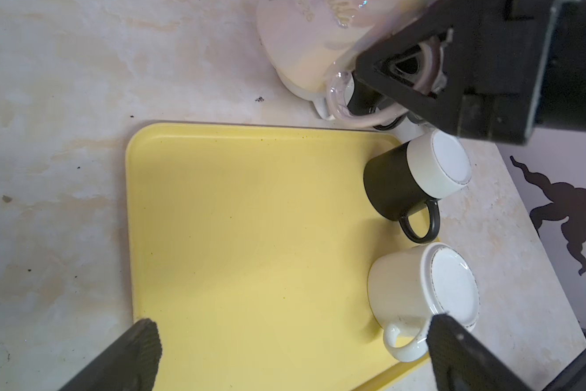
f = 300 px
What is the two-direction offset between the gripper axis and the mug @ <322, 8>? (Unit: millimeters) The gripper should go 22 millimeters to the right and 89 millimeters up.
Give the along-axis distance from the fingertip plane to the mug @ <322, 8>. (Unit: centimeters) Still 15.3 centimeters.
